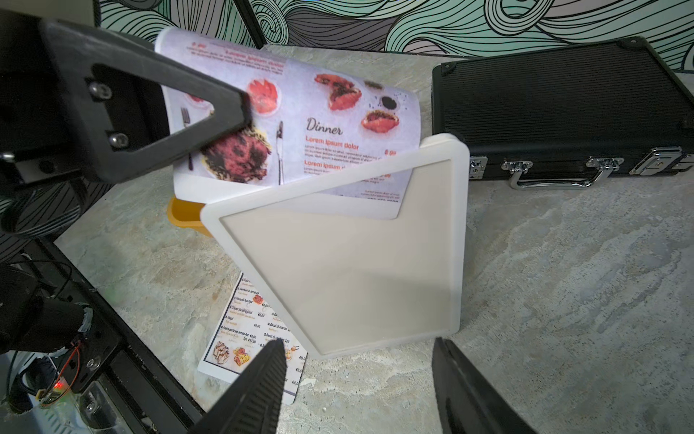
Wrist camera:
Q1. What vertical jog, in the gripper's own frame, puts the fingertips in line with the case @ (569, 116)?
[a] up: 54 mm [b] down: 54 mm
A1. [a]

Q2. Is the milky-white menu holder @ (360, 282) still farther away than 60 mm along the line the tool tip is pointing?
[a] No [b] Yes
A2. [b]

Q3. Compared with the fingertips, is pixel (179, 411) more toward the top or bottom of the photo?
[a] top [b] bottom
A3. [b]

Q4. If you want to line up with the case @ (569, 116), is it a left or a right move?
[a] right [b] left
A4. [a]

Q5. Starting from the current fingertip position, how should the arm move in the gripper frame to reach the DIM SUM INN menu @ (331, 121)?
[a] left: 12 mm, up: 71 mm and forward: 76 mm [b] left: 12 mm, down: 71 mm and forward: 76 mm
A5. [a]

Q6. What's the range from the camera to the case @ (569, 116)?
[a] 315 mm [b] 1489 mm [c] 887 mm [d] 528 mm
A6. [a]

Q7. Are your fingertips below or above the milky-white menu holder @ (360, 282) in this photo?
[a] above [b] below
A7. [b]

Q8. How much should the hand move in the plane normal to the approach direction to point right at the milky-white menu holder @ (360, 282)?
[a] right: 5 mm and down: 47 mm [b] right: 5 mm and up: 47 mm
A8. [a]

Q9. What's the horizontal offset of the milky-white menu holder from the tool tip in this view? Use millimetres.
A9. right: 5 mm

